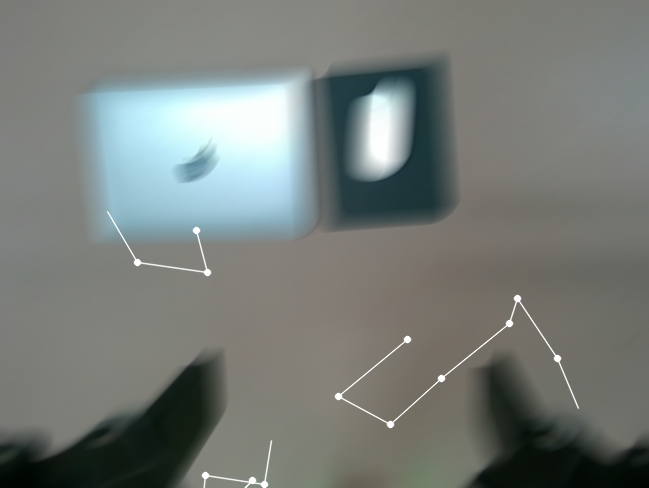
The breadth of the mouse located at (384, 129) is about 2.3 inches.
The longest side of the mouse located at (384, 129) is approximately 4.5 inches.
